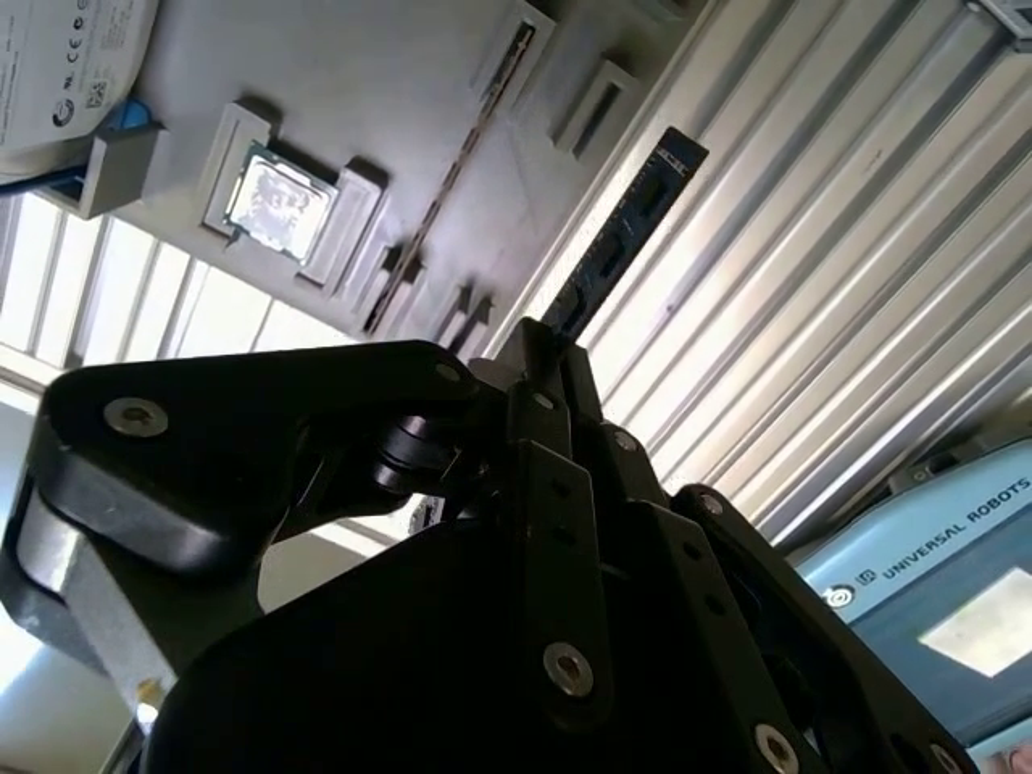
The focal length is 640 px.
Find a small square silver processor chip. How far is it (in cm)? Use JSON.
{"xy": [281, 205], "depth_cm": 25.6}
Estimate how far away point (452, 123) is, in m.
0.25
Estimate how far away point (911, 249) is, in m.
0.28
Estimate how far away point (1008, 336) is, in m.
0.30
